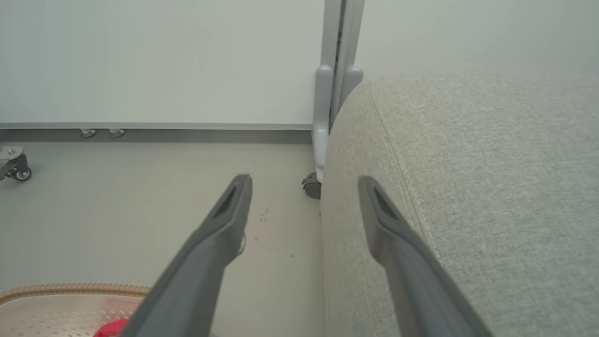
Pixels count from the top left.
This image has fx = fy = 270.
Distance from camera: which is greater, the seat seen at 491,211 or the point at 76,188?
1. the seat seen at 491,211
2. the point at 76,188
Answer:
2
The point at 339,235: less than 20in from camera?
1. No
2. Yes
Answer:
2
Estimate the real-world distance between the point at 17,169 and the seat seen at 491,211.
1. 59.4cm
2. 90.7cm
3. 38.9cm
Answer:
2
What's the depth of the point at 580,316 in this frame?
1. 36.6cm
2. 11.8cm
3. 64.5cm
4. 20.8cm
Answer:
2
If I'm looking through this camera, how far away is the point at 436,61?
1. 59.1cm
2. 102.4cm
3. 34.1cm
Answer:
1
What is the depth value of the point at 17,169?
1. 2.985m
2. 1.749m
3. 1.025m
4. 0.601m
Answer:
4
